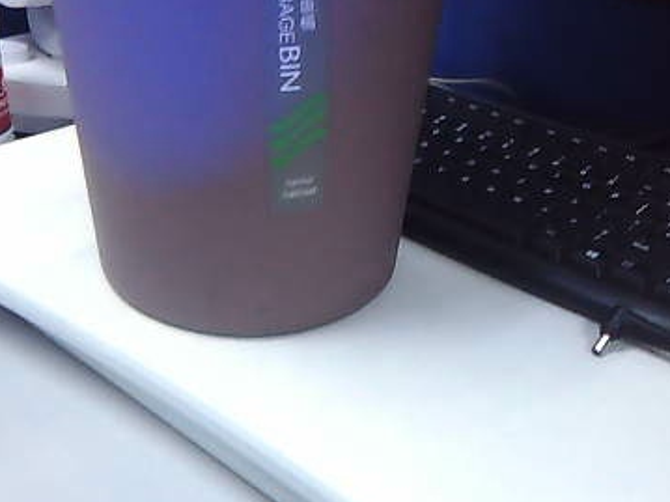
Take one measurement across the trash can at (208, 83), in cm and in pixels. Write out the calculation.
True span ~ 15.9 cm
Opposite edges: (69, 83), (424, 83)
Apparent span = 424 - 69 = 355 px
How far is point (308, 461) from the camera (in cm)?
35.3
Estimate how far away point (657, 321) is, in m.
0.424
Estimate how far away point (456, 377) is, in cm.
40.3
